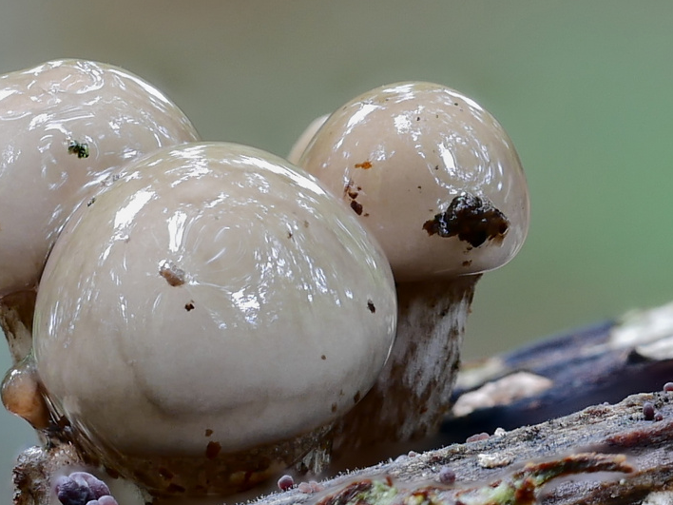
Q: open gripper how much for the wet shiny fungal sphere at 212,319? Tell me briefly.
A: Something like 0.5in.
